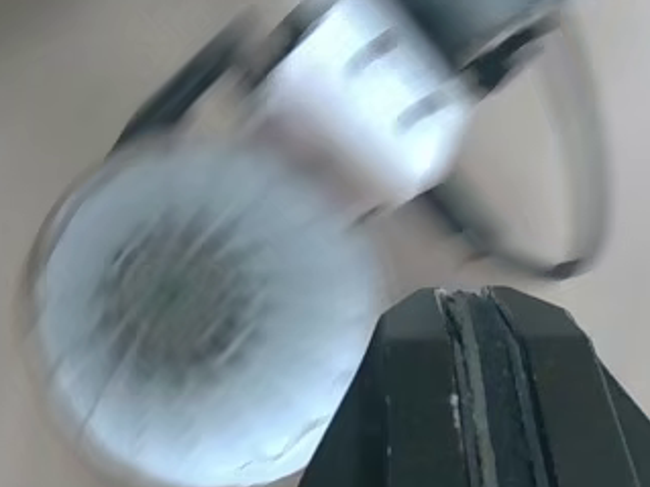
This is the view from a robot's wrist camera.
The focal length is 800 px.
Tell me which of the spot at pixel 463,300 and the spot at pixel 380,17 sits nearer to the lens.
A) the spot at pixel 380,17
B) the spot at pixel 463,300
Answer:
B
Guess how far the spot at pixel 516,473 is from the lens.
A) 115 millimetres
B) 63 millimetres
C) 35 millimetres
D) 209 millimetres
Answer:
B
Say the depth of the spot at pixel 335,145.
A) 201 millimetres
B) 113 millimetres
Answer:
A
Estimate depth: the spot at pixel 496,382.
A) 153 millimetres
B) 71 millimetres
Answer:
B
